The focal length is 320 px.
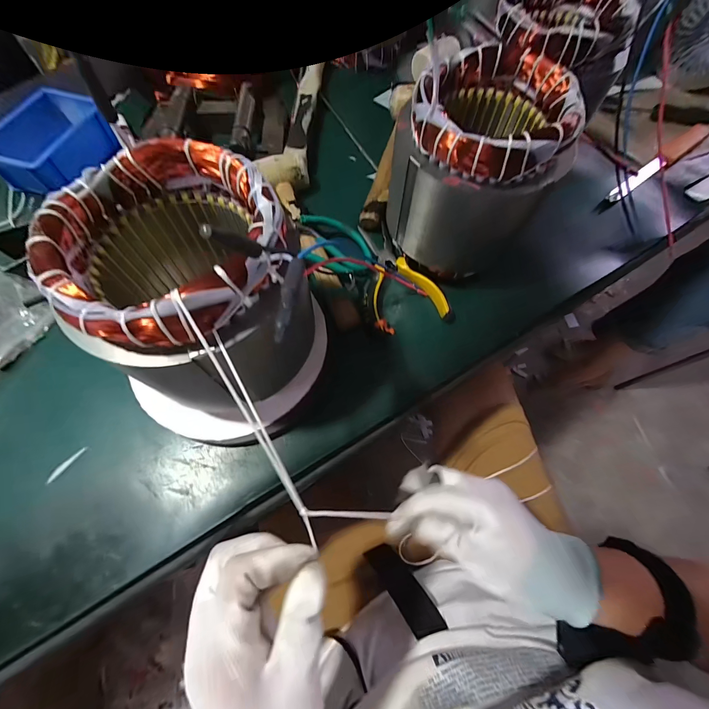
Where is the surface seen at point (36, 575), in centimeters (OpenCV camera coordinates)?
(-25.8, 17.9, 26.1)

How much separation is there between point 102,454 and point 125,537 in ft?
0.267

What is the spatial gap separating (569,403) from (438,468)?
110.9 cm

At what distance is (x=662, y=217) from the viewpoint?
16.25 inches

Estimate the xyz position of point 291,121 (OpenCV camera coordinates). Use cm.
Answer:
(-9.1, -33.7, 46.4)

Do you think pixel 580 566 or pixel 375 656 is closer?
pixel 580 566

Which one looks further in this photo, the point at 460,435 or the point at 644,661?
the point at 460,435

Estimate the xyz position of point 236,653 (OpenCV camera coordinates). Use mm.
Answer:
(-61, 154, 165)

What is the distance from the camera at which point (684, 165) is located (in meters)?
0.505

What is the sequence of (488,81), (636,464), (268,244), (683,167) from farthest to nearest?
(636,464)
(683,167)
(488,81)
(268,244)

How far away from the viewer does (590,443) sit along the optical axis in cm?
109.7

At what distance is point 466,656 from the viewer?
27.1 cm

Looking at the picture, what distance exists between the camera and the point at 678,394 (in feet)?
3.827

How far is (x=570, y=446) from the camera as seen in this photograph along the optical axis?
1.093m

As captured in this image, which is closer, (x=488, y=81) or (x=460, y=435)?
(x=488, y=81)

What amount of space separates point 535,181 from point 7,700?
36.76 inches

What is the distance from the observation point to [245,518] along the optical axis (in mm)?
284

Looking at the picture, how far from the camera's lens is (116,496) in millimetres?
286

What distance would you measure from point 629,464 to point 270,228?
4.539 ft

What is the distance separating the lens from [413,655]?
0.289 meters

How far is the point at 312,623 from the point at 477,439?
36.8 cm

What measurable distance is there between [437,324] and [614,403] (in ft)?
4.333

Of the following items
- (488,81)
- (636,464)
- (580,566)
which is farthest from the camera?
(636,464)
